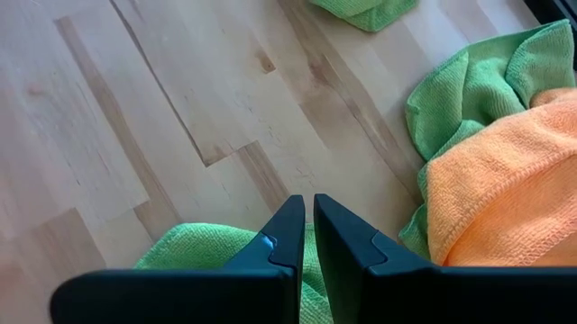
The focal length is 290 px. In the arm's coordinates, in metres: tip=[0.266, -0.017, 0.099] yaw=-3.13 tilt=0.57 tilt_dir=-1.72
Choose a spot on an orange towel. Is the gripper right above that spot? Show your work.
Orange towel: pixel (501, 180)
Where the gripper would land: (285, 216)
Error right in the picture ≈ 0.128 m
Error up in the picture ≈ 0.021 m
Picture right, in the arm's axes = (cos(yaw), sin(yaw)) = (cos(-3.13), sin(-3.13)) = (-1.000, -0.012)
Picture up, in the arm's axes = (-sin(yaw), cos(yaw)) = (0.012, -1.000)
Move = error right × picture right + error up × picture up = 0.128 × (-1.000, -0.012) + 0.021 × (0.012, -1.000) = (-0.128, -0.023) m
Target = tip + move = (0.266, -0.017) + (-0.128, -0.023) = (0.138, -0.040) m
Distance to move = √((-0.128)² + (-0.023)²) = 0.130 m
Lined up (within 0.02 m)? 0.130 ≥ 0.02, so no
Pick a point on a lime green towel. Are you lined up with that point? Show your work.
Lime green towel: pixel (370, 13)
Where the gripper would land: (285, 216)
Error right in the picture ≈ 0.071 m
Error up in the picture ≈ 0.170 m
Picture right, in the arm's axes = (cos(yaw), sin(yaw)) = (cos(-3.13), sin(-3.13)) = (-1.000, -0.012)
Picture up, in the arm's axes = (-sin(yaw), cos(yaw)) = (0.012, -1.000)
Move = error right × picture right + error up × picture up = 0.071 × (-1.000, -0.012) + 0.170 × (0.012, -1.000) = (-0.069, -0.171) m
Target = tip + move = (0.266, -0.017) + (-0.069, -0.171) = (0.197, -0.188) m
Distance to move = √((-0.069)² + (-0.171)²) = 0.184 m
Lined up (within 0.02 m)? 0.184 ≥ 0.02, so no
